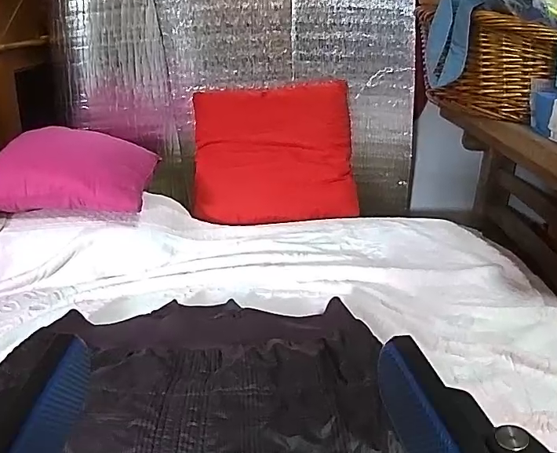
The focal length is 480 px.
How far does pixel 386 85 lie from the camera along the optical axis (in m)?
1.247

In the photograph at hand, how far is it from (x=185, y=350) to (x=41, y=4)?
117.0cm

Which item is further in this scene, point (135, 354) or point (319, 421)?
point (135, 354)

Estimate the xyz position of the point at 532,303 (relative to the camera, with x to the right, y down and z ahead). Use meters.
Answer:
(0.436, 0.133, 0.738)

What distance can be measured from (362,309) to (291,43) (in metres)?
0.787

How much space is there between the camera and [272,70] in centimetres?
125.4

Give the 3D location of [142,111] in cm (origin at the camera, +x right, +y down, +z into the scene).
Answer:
(-37.9, -32.2, 129.1)

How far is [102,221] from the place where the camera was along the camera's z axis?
93.0 centimetres

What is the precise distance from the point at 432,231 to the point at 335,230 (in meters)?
0.212

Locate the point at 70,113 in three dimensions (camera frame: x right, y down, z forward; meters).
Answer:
(-0.598, -0.326, 1.276)

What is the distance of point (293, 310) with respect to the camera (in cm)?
74.6

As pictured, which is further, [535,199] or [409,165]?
[409,165]

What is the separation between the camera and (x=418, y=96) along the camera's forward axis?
49.89 inches

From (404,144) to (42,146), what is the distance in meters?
0.943

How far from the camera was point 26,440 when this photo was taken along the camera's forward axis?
76 millimetres

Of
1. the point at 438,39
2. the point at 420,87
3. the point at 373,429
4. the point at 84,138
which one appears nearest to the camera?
the point at 373,429

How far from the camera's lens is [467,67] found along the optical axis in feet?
2.891

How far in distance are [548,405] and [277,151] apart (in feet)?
2.809

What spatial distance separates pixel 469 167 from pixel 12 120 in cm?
130.5

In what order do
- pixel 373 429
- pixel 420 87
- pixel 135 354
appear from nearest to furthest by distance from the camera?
pixel 373 429
pixel 135 354
pixel 420 87

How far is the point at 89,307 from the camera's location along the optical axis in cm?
76.2

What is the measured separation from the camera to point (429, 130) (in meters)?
1.333
